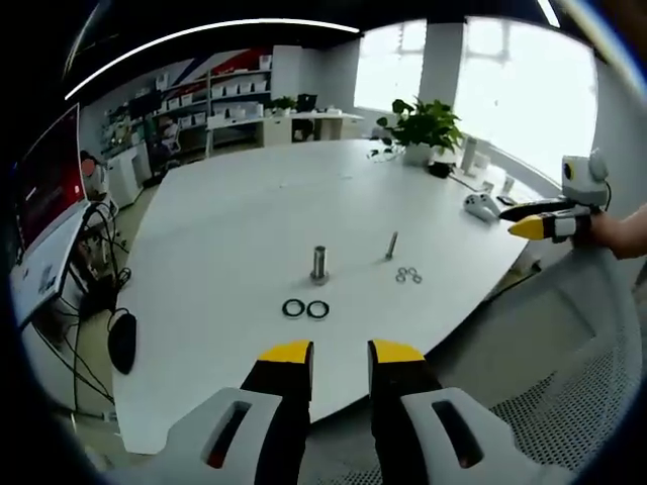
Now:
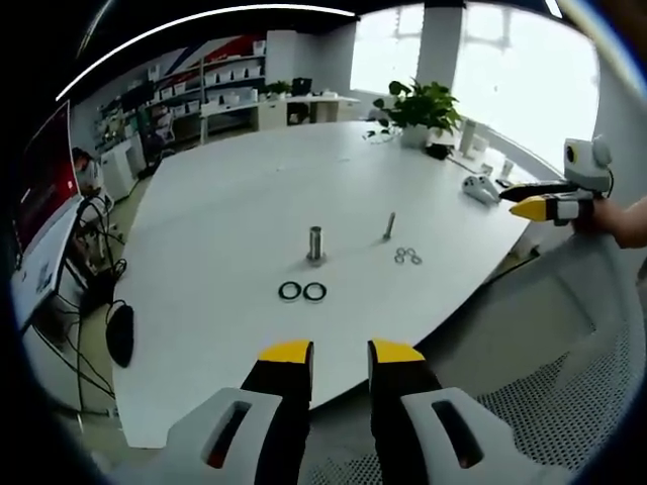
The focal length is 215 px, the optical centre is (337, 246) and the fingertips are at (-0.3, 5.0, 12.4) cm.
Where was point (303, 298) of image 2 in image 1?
[307, 316]
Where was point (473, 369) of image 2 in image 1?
[473, 383]
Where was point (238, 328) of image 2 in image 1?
[240, 342]
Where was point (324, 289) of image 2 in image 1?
[327, 307]
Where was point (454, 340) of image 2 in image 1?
[454, 356]
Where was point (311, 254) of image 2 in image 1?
[315, 272]
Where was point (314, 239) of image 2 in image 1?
[318, 259]
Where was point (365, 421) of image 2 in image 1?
[366, 430]
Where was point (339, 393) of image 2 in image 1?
[340, 408]
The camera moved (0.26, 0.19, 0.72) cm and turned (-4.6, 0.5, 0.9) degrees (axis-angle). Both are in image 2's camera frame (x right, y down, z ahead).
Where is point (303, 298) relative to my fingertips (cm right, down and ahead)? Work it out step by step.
In image 1: (307, 316)
Lens distortion: small
Without the rotation = (307, 316) rotated by (4.6, -0.5, -0.9) degrees = (307, 298)
Parallax in x = 307 - 303 = 4 px, too small to triangulate
Depth: about 30.7 cm
Right of the camera: about -4.9 cm
Down from the camera: about 7.7 cm
From the fingertips = (right, down, depth) - fingertips = (-4.9, 7.7, 30.7) - (-0.3, 5.0, 12.4) = (-4.6, 2.7, 18.3) cm
Is that point where the fingertips would close? no
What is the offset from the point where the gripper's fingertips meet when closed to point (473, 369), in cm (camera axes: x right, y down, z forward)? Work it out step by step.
In image 1: (473, 383)
Lens distortion: too large to triangulate
Depth: about 23.3 cm
Right of the camera: about 20.3 cm
Down from the camera: about 18.3 cm
From the fingertips = (right, down, depth) - fingertips = (20.3, 18.3, 23.3) - (-0.3, 5.0, 12.4) = (20.6, 13.3, 10.9) cm
Is that point where the fingertips would close? no
